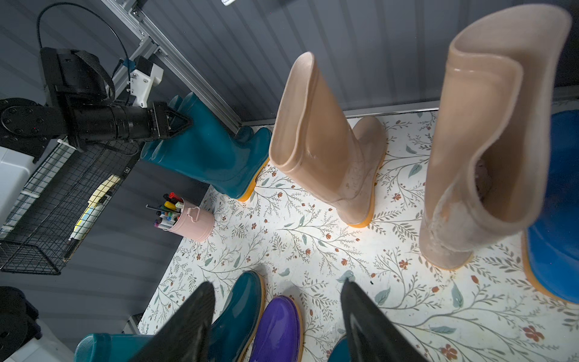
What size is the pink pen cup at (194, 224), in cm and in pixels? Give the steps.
True span ~ 10.2 cm
Endpoints: (179, 217), (210, 232)
Span in the image = sqrt((210 - 179)**2 + (232 - 217)**2) = 34 px
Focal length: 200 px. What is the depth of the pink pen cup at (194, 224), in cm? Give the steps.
Depth = focal length * true span / span in the image = 200 * 10.2 / 34 = 60.0 cm
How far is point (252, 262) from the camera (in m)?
0.49
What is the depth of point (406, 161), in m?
0.41
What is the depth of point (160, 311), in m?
0.58
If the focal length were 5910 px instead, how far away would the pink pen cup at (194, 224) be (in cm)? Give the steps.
Depth = focal length * true span / span in the image = 5910 * 10.2 / 34 = 1773.0 cm
